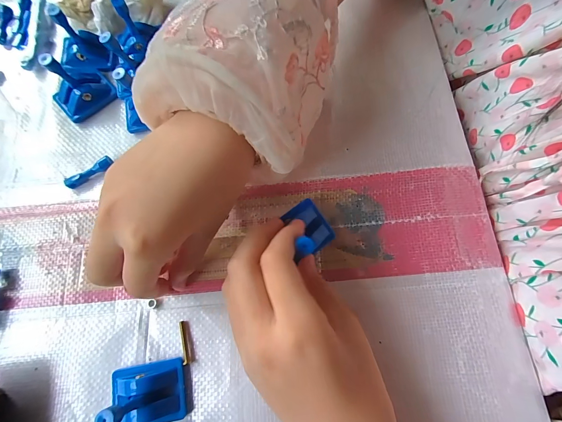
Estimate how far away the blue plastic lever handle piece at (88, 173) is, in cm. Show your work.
Edges: (65, 185), (112, 160)
Actual span ≈ 4.1 cm
Span in pixels = √((112 − 65)² + (185 − 160)²) = 53 px
Focal length ≈ 280 px
Distance = focal length × actual span / span in pixels = 280 × 4.1 / 53 = 21.7 cm
